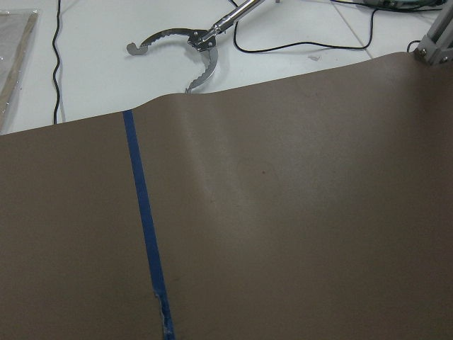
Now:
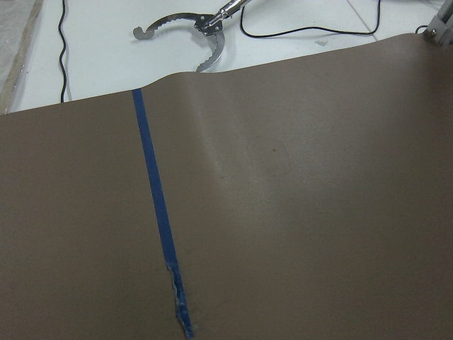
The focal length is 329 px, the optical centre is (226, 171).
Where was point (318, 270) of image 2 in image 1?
[306, 297]
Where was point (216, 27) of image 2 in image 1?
[210, 43]
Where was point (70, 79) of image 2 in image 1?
[63, 96]
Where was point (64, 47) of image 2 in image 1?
[57, 63]
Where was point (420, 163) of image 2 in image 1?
[409, 186]
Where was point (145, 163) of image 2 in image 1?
[135, 187]
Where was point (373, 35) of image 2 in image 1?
[366, 50]
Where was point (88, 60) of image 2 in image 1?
[81, 76]
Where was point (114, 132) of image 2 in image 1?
[104, 154]
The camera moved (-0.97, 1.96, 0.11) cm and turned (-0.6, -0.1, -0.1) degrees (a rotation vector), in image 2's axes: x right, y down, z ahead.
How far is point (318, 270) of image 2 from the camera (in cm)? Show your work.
Match in image 1: (306, 297)
Lens distortion: small
Corrected for the turn = (306, 297) rotated by (0.6, 0.1, 0.1) degrees = (306, 293)
Disparity in y = 293 − 270 = 23 px
Pixels from centre = 293 − 171 = 122 px
Depth = (focal length × move down − pixels from centre × move ahead) ÷ disparity = (329 × 1.96 − 122 × 0.11) ÷ 23 = (644.84 − 13.42) ÷ 23 = 631.42 ÷ 23 = 27.5 cm
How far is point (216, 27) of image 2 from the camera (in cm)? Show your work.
Match in image 1: (210, 43)
Lens distortion: small
Corrected for the turn = (210, 43) rotated by (0.6, 0.1, 0.1) degrees = (211, 39)
Disparity in y = 39 − 27 = 12 px
Pixels from centre = 39 − 171 = -132 px
Depth = (focal length × move down − pixels from centre × move ahead) ÷ disparity = (329 × 1.96 − (-132) × 0.11) ÷ 12 = (644.84 − (-14.52)) ÷ 12 = 659.36 ÷ 12 = 54.9 cm
